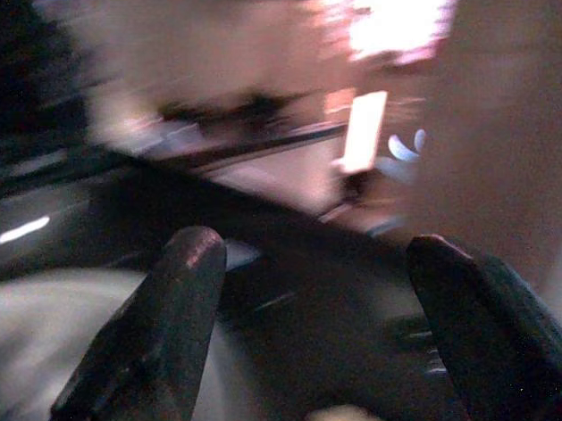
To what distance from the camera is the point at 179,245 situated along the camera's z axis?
0.278 ft

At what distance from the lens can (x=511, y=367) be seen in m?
0.062

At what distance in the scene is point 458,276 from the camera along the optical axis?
7.7 cm

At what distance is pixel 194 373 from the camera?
0.075 meters

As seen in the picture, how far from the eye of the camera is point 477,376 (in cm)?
7.1

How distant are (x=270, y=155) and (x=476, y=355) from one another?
2.600 ft

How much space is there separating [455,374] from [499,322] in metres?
0.021

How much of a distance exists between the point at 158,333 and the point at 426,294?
0.065 metres

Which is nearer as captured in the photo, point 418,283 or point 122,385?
point 122,385

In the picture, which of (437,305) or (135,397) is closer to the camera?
(135,397)

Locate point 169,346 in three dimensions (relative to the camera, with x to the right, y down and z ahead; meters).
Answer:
(-0.019, 0.023, 0.063)

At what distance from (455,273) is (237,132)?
838mm

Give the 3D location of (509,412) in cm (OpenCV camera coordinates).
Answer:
(4.0, 3.5, 6.3)

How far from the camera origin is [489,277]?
71 mm

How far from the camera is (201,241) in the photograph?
89mm

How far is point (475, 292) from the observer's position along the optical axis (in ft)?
0.233

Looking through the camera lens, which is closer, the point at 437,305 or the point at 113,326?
the point at 113,326

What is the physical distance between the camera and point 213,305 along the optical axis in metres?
0.093

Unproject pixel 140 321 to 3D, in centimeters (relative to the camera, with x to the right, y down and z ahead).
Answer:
(-2.4, 1.9, 6.2)
